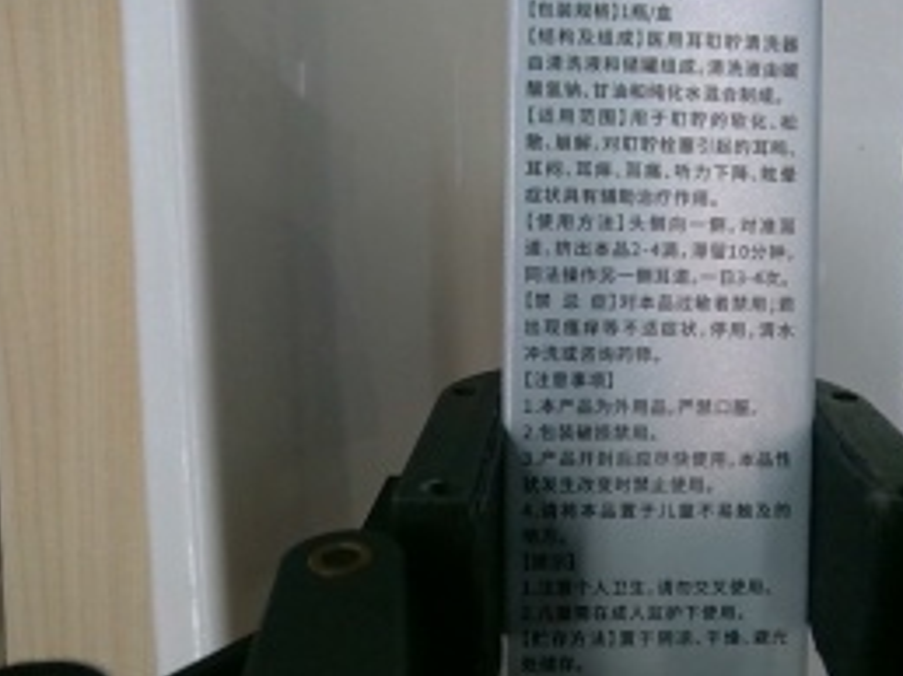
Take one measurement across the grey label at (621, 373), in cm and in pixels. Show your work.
Real size ≈ 3.6 cm
Opposite edges: (505, 372), (813, 377)
Size in pixels = √((813 − 505)² + (377 − 372)²) = 308 px
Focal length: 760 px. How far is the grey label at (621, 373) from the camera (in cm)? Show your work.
Depth = focal length × real size ÷ size in pixels = 760 × 3.6 ÷ 308 = 8.9 cm
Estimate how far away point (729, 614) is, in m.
0.09
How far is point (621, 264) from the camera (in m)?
0.09
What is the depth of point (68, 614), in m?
0.21
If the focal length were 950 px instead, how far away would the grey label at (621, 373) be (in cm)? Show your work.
Depth = focal length × real size ÷ size in pixels = 950 × 3.6 ÷ 308 = 11.1 cm
